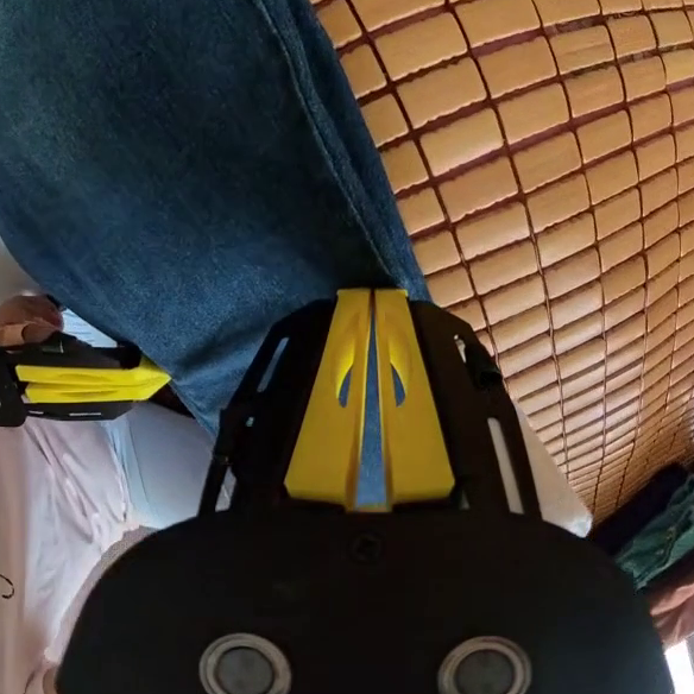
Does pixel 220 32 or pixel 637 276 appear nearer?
pixel 220 32

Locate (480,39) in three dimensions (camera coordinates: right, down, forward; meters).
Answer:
(0.061, -0.141, 0.104)

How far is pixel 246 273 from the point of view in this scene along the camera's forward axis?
175mm

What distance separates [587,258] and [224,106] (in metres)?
0.222

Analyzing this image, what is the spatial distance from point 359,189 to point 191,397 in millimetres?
201

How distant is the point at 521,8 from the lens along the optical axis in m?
0.090

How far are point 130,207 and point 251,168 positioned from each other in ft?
0.248

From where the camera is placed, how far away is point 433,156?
140mm

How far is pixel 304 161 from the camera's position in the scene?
0.440 ft

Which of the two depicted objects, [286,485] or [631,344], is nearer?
[286,485]

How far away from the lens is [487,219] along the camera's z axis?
6.25 inches

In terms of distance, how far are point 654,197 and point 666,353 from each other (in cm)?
16.4

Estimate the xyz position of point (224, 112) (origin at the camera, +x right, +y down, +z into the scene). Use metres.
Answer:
(-0.058, -0.102, 0.120)

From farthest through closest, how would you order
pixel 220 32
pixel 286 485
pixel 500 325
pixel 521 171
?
pixel 500 325, pixel 521 171, pixel 220 32, pixel 286 485

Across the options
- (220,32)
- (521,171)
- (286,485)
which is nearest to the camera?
(286,485)

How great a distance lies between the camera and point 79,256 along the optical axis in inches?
6.75

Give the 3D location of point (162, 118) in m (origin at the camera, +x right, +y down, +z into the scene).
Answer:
(-0.091, -0.103, 0.121)

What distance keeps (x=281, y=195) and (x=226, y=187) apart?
28 mm

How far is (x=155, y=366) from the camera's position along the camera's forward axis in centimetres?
23.6

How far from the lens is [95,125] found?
11.8cm

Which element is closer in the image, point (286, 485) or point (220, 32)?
point (286, 485)

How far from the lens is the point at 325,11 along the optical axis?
0.328ft

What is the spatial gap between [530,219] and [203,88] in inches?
7.12
